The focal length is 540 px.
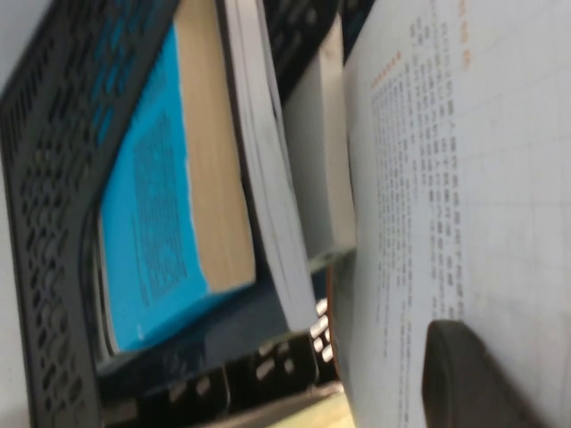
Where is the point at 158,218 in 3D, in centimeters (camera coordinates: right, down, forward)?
(-5.1, -0.1, 22.2)

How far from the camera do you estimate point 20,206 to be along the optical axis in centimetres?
36.9

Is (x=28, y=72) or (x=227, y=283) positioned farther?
(x=28, y=72)

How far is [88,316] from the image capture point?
0.286 metres

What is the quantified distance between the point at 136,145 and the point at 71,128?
0.276ft

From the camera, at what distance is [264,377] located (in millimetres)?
415

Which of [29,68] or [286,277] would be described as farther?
[29,68]

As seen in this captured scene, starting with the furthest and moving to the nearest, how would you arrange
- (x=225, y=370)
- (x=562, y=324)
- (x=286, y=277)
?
(x=225, y=370) > (x=286, y=277) > (x=562, y=324)

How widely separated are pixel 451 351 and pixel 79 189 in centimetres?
24.3

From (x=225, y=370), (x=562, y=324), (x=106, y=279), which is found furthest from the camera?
(x=225, y=370)

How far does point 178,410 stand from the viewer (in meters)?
0.361

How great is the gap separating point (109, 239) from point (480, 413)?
0.225m

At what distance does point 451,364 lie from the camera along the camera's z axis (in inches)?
3.56

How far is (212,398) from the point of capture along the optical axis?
14.98 inches

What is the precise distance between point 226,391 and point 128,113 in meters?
0.225

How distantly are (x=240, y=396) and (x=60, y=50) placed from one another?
0.261 meters

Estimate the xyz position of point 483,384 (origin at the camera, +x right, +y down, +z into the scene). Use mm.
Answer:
(31, 25, 83)

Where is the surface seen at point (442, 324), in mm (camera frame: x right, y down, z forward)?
(32, 20, 107)

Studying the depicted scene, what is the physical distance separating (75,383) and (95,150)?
4.97 inches

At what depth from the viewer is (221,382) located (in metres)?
0.389

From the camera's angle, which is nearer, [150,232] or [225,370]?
[150,232]

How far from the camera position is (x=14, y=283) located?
374mm

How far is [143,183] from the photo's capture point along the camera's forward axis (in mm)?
233
